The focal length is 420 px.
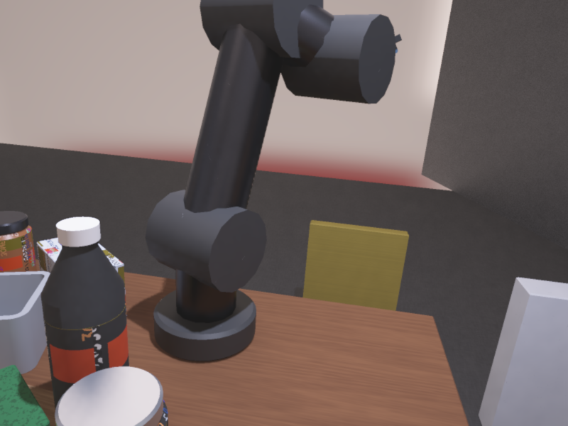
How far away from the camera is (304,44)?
0.444 meters

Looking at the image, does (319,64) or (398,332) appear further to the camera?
(398,332)

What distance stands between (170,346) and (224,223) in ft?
0.516

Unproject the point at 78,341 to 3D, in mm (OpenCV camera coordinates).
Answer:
(-158, 99, 324)

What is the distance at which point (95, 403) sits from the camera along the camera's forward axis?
0.267 m

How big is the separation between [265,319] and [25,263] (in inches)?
13.29

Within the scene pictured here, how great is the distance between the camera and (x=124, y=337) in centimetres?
35.8

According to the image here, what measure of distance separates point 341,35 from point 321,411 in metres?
0.375

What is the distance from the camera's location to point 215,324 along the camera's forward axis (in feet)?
1.541

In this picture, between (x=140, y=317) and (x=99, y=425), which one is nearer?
(x=99, y=425)

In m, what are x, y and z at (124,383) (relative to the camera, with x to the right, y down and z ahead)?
(-0.108, 0.116, 0.285)

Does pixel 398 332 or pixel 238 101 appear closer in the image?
pixel 238 101

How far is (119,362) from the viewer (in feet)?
1.162

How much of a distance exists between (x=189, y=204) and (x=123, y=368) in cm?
19.1

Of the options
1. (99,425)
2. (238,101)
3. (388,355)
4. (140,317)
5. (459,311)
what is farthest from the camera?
(459,311)

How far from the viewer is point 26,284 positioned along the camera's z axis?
1.607 ft

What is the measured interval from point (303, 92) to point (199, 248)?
0.221m

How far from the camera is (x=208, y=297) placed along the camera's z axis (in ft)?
1.516

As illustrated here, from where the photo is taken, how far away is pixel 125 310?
1.168ft

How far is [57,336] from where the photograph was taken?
0.323 m

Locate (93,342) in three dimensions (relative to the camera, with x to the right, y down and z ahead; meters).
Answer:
(-0.149, 0.101, 0.329)

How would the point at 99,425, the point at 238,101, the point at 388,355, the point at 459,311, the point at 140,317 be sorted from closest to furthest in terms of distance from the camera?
the point at 99,425 → the point at 238,101 → the point at 388,355 → the point at 140,317 → the point at 459,311

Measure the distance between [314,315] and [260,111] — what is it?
0.923ft
